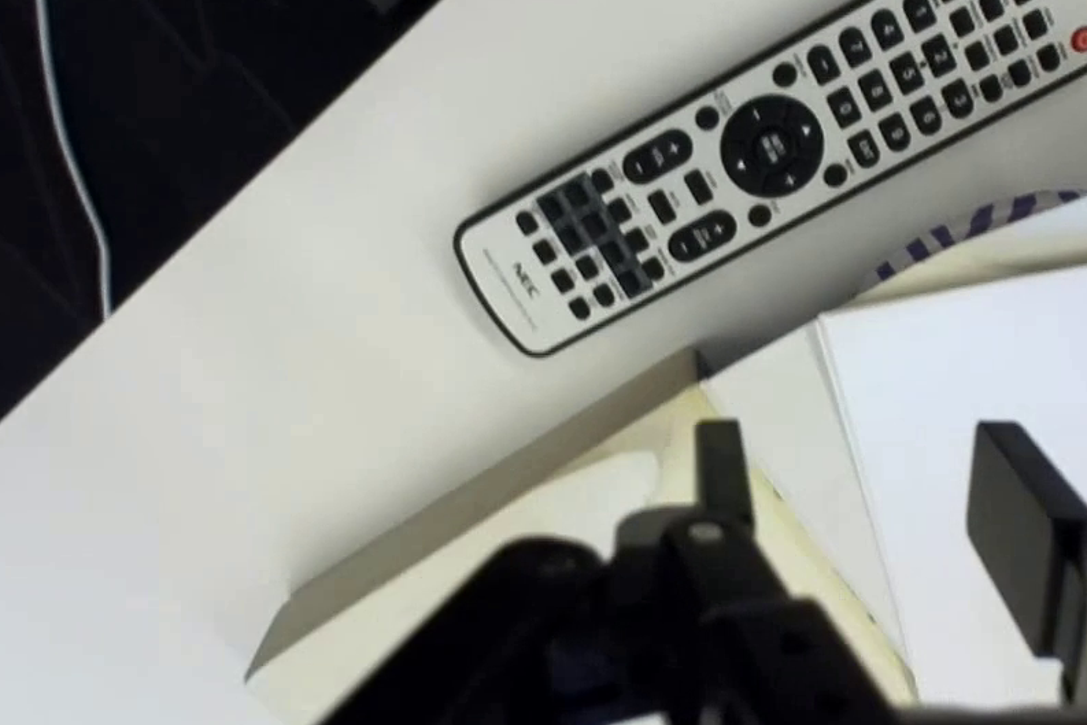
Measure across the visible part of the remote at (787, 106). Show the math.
Real size ≈ 4.9 cm
Edges: (759, 56), (840, 200)
Size in pixels = √((840 - 759)² + (200 - 56)²) = 165 px
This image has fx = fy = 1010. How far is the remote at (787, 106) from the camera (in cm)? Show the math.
Distance from the camera = focal length × real size / size in pixels = 1010 × 4.9 / 165 = 30.0 cm
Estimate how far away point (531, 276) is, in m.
0.320
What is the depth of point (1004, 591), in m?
0.150
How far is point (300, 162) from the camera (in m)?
0.316
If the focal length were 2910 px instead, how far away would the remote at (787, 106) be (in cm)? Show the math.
Distance from the camera = focal length × real size / size in pixels = 2910 × 4.9 / 165 = 86.4 cm
